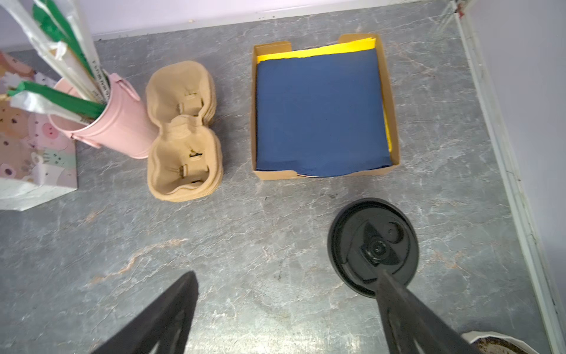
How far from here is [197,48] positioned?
1.355 ft

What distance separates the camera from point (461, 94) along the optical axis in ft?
1.127

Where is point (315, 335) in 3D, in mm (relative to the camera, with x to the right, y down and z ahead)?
(42, 220, 282)

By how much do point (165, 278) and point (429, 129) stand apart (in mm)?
488

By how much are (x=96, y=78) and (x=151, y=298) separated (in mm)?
300

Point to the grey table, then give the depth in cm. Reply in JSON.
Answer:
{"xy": [214, 239], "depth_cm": 32.3}

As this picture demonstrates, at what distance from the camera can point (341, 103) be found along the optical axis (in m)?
0.319

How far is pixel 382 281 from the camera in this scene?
0.283 feet

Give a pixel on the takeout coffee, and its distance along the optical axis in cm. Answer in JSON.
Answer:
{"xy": [372, 247], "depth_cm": 18.8}

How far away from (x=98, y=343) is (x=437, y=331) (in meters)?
0.462

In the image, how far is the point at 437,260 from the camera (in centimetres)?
29.0

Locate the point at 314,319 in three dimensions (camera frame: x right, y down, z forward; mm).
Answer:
(42, 201, 287)

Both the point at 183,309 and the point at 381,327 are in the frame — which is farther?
the point at 381,327

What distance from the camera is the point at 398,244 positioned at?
18.8 cm

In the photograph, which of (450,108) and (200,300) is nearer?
(200,300)

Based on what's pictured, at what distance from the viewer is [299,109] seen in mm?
323

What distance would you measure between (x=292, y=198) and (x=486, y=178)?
0.999 ft

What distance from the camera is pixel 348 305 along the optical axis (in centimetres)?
28.7
